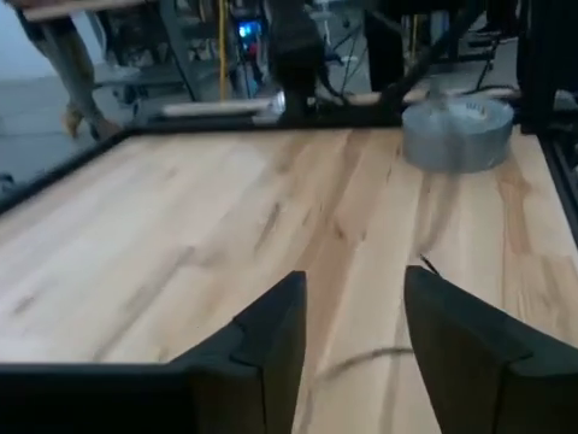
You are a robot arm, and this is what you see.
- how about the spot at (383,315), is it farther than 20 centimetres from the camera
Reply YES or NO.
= YES
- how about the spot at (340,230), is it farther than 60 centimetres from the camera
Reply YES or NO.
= NO
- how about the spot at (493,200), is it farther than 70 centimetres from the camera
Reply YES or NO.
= NO
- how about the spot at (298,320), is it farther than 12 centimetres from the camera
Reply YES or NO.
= NO
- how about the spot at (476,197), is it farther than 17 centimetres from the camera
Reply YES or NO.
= YES
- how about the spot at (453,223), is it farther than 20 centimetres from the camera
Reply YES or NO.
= YES
